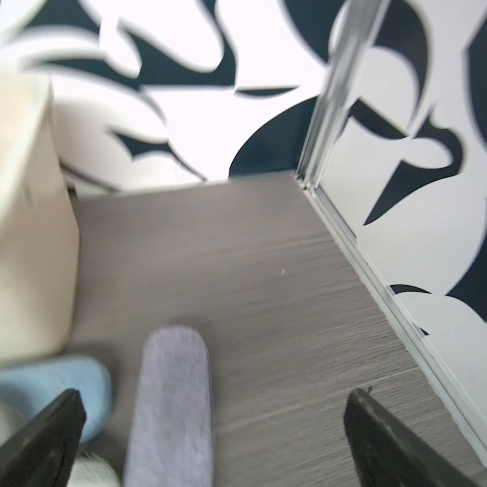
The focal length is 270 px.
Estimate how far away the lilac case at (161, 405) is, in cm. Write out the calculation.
True span ≈ 6.1 cm
Opposite edges: (134, 405), (212, 407)
Apparent span = √((212 - 134)² + (407 - 405)²) = 78 px
Distance from the camera = focal length · true span / apparent span = 270 · 6.1 / 78 = 21.1 cm
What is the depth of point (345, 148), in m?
0.448
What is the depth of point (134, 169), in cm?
45.9
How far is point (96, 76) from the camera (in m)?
0.358
